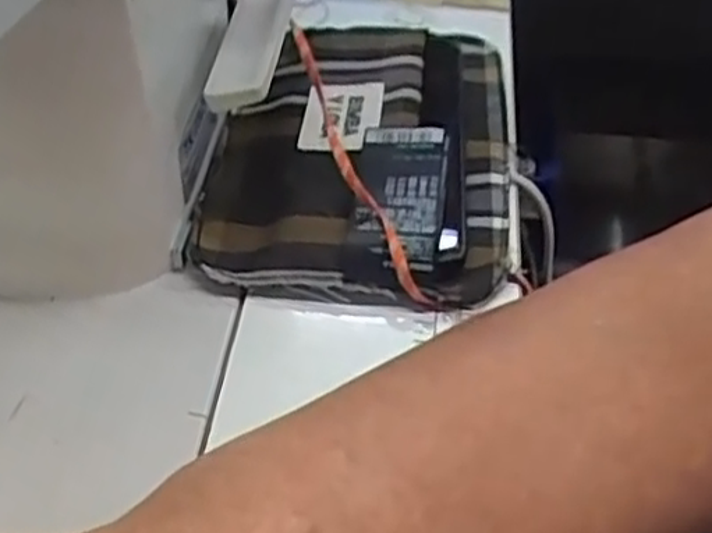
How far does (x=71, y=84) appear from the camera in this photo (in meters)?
0.287

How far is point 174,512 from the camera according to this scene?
21.4cm

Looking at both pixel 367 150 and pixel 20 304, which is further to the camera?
pixel 367 150

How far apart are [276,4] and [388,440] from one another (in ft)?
0.741

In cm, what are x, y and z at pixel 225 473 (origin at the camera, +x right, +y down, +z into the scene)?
(-3.3, 5.1, 22.2)

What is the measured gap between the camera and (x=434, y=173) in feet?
1.226

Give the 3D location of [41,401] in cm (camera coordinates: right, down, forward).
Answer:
(-10.9, 4.7, 30.9)

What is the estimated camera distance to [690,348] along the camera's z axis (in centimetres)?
26.4

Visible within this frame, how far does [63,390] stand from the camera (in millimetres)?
315

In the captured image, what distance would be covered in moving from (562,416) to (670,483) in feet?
0.122

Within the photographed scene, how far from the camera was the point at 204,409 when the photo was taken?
1.017 ft

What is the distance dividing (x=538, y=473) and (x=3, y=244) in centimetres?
20.8

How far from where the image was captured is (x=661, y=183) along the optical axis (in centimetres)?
118.2

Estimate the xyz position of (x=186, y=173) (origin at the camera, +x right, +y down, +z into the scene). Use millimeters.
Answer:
(-67, -37, 358)

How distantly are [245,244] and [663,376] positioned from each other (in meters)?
0.171

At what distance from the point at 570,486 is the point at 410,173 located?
16.6cm

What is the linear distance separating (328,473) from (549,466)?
0.201 ft

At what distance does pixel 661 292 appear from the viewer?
27.1 centimetres

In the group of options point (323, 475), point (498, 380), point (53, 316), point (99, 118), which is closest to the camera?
point (323, 475)

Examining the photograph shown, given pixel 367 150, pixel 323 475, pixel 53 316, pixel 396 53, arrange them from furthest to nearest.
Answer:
1. pixel 396 53
2. pixel 367 150
3. pixel 53 316
4. pixel 323 475

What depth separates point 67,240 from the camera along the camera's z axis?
0.322m

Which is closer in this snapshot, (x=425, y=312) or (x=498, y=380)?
(x=498, y=380)

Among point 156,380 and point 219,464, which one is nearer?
point 219,464
